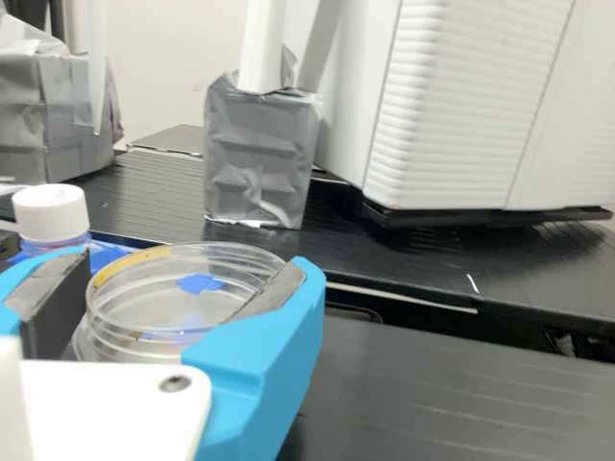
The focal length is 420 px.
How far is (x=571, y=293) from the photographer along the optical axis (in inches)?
12.63

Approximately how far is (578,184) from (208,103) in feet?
1.153

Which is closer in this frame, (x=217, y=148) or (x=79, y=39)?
(x=217, y=148)

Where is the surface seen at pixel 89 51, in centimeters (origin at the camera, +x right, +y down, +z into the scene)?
(-18.3, -14.8, 34.9)

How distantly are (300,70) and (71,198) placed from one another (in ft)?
0.905

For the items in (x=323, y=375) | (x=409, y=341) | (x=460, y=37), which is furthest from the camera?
(x=460, y=37)

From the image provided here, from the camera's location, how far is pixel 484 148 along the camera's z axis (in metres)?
0.345

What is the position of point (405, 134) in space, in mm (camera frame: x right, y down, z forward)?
(71, -72, 318)

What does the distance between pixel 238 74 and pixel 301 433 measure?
260mm

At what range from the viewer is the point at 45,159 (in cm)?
39.0

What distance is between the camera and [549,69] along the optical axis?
1.106 ft

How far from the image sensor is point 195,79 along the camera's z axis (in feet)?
4.084

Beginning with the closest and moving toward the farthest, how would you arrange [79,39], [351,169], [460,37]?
[460,37] < [351,169] < [79,39]

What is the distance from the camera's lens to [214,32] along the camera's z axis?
3.912 ft

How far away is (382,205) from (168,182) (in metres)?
0.251

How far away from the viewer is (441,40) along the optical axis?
295 millimetres

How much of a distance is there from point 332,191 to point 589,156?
256mm

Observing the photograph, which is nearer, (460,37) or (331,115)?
(460,37)

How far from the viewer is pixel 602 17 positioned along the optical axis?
336 mm

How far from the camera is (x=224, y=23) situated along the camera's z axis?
118.1 centimetres

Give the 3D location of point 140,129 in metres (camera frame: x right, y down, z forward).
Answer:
(-0.537, -0.319, 1.327)

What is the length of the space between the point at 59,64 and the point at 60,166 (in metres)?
0.093

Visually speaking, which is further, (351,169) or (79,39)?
(79,39)
